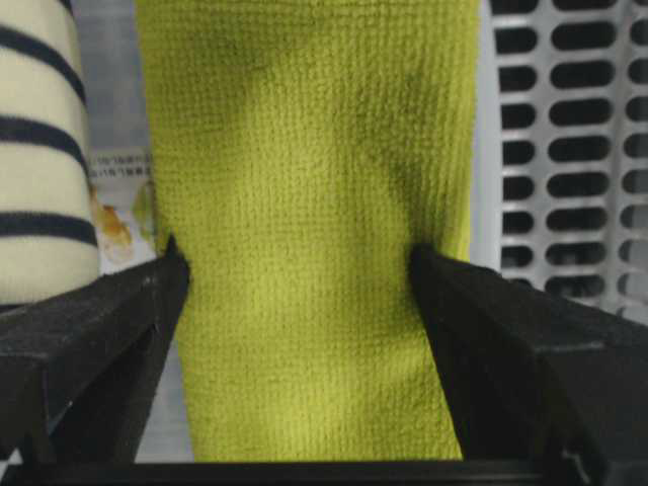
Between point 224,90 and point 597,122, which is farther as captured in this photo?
point 597,122

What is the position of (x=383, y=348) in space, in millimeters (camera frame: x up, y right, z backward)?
(-28, 18, -164)

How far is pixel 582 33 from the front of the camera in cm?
22.7

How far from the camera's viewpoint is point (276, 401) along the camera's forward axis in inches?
6.59

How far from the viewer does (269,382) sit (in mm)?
167

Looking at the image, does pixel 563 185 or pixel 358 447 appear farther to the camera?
pixel 563 185

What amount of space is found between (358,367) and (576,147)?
0.430ft

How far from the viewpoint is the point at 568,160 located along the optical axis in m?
0.24

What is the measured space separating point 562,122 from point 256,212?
0.14 meters

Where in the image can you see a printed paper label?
[119, 208]

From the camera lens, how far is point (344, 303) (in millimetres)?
163

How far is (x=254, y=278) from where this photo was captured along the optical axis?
16.1 centimetres

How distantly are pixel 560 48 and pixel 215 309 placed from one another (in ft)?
0.51

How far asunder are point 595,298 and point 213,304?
0.534 feet

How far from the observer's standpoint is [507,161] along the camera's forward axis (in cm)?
24.0

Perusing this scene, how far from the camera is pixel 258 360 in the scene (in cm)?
16.6

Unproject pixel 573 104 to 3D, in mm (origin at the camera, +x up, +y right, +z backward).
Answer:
(49, 95, -235)
